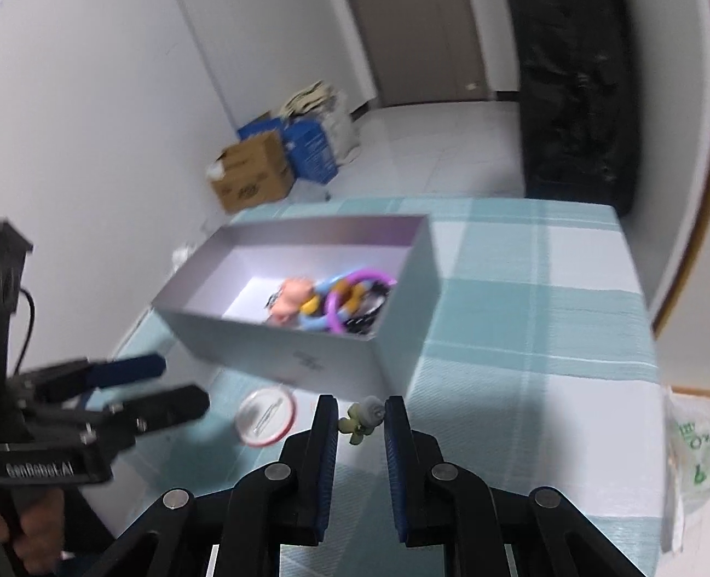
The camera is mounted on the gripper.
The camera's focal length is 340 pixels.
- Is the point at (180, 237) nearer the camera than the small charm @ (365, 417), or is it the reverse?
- The closer one is the small charm @ (365, 417).
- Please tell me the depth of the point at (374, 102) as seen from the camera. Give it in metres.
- Maybe 2.336 metres.
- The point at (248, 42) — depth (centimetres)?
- Around 123.0 centimetres.
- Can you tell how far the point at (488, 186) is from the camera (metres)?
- About 1.124 metres.
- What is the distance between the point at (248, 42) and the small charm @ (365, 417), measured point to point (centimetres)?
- About 172.8 centimetres.
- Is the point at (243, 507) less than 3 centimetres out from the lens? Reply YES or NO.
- NO
